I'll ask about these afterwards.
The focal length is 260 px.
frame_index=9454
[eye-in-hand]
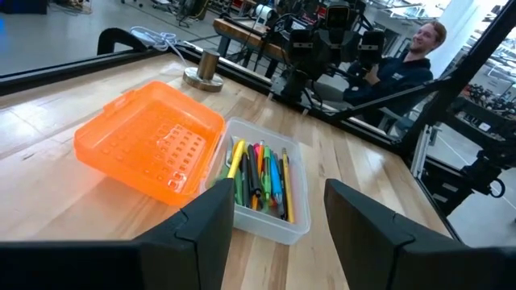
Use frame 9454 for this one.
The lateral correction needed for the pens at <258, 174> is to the left.
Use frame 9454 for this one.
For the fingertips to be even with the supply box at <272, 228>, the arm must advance 14 cm.
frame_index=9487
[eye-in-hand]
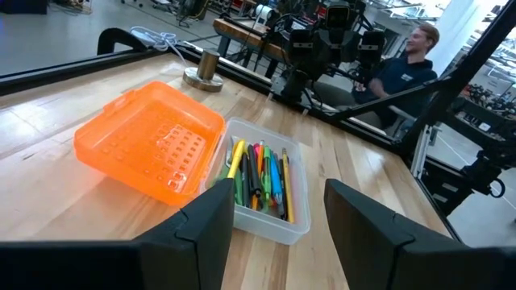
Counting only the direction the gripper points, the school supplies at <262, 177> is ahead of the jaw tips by 23 cm.
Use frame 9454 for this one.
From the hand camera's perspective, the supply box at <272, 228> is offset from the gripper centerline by 13 cm down.
